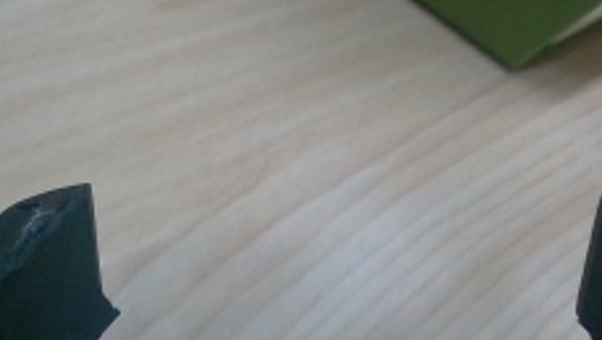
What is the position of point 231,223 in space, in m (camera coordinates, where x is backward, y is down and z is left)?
(-0.155, 0.015, 0.019)

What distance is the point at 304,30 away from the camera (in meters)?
0.215

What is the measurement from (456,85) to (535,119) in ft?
0.093

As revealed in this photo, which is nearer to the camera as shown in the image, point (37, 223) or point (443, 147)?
point (37, 223)

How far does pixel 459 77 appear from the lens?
0.670 ft

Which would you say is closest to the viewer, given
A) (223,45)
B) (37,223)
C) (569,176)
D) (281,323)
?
(37,223)

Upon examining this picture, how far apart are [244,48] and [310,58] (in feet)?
0.078

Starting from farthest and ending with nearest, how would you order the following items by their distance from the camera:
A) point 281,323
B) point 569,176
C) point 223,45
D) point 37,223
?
1. point 223,45
2. point 569,176
3. point 281,323
4. point 37,223

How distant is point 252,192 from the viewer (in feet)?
0.533

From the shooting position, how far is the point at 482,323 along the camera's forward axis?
0.464 ft

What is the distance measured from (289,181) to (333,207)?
0.61 inches

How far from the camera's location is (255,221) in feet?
0.513

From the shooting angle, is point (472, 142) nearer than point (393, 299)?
No

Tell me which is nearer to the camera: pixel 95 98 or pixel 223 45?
pixel 95 98

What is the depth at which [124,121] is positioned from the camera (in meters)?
0.177

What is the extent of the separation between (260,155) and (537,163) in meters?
0.087

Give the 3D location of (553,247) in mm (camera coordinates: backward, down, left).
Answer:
(-159, 22, -70)

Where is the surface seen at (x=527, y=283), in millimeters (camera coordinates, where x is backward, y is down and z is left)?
(-150, 30, -60)

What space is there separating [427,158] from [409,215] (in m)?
0.024

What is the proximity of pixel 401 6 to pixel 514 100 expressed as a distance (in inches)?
2.44

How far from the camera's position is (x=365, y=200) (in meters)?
0.164

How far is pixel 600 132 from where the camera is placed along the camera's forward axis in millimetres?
192

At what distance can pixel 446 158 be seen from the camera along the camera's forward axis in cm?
17.8
